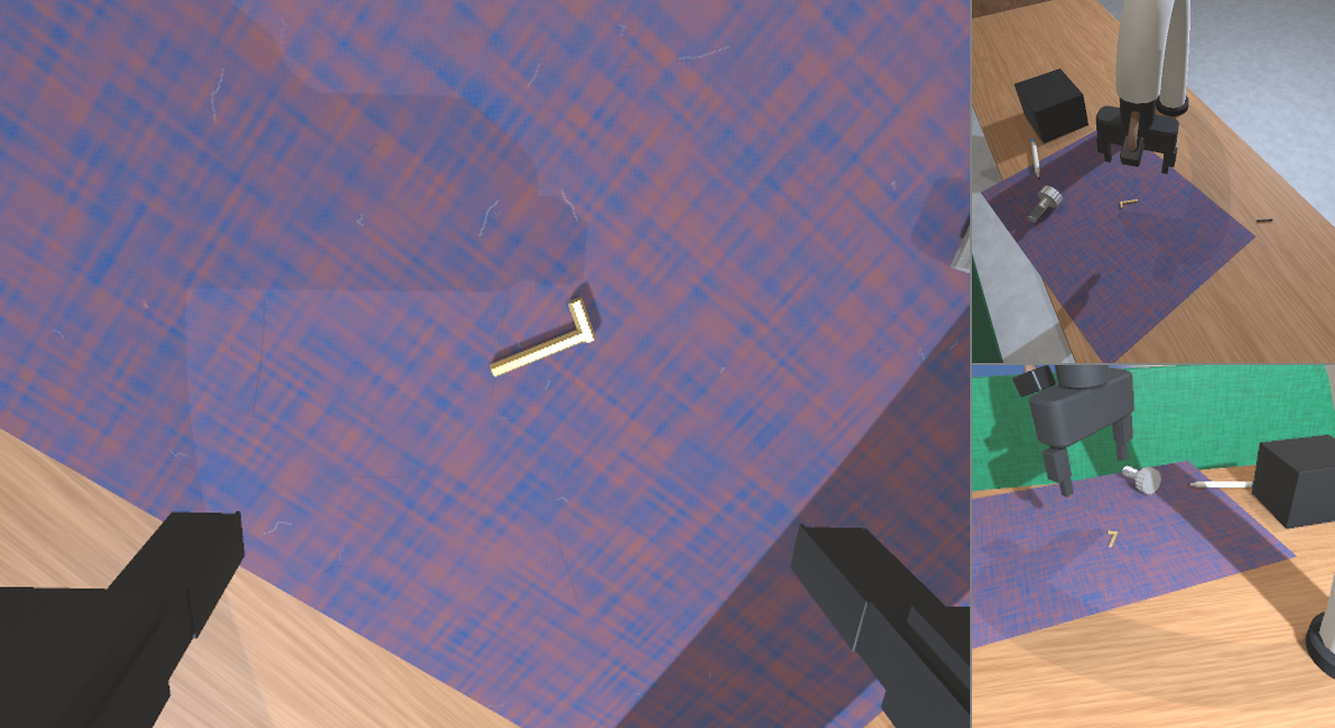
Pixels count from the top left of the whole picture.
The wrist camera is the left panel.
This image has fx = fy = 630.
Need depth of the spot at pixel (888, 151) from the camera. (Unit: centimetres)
21.4 cm
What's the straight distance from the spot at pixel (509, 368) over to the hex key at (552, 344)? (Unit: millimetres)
17 mm
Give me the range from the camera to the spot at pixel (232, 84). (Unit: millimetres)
197 mm
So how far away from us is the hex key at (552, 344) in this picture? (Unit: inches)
8.8 in
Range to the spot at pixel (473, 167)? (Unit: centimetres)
20.9 cm
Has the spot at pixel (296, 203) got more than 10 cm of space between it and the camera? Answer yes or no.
Yes
